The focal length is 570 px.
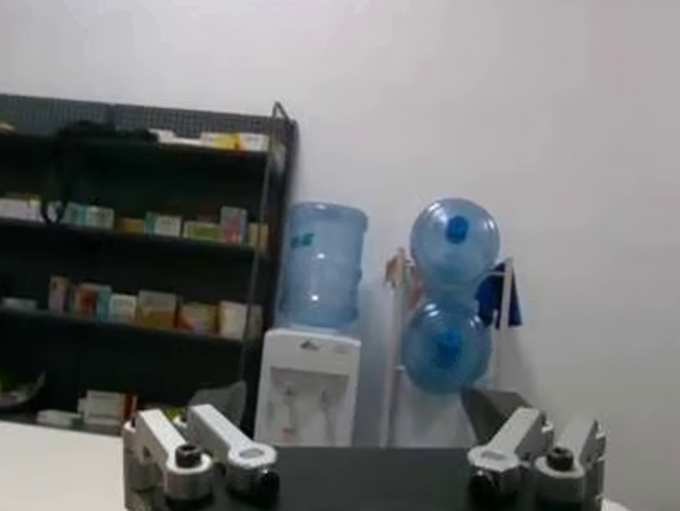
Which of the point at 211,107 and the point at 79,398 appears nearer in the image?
the point at 79,398

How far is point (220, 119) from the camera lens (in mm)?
2204

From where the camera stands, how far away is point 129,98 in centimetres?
226.0

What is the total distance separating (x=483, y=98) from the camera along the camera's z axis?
2.138 meters

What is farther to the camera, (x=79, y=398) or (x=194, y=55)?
(x=194, y=55)

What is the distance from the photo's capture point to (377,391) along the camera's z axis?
203.7cm

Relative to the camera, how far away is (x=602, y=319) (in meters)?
2.037

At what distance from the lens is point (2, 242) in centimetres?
222.4

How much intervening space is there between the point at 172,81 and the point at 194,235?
68.0 cm

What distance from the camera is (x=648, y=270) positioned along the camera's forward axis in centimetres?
203.7

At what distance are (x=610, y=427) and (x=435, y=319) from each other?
2.755 feet

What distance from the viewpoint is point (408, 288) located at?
1.815 meters

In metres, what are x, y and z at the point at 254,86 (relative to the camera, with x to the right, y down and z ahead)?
(-0.337, -0.661, 2.219)

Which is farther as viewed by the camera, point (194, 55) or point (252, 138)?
point (194, 55)

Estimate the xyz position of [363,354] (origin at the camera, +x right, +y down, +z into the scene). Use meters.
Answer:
(0.087, 0.360, 2.060)

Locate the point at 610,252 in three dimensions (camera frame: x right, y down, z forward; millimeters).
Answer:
(976, -9, 2053)

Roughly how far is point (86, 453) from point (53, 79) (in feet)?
6.757

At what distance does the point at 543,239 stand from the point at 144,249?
1511 mm

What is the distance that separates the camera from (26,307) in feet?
6.717

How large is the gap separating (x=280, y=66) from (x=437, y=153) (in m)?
0.704

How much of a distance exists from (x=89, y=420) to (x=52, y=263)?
25.95 inches
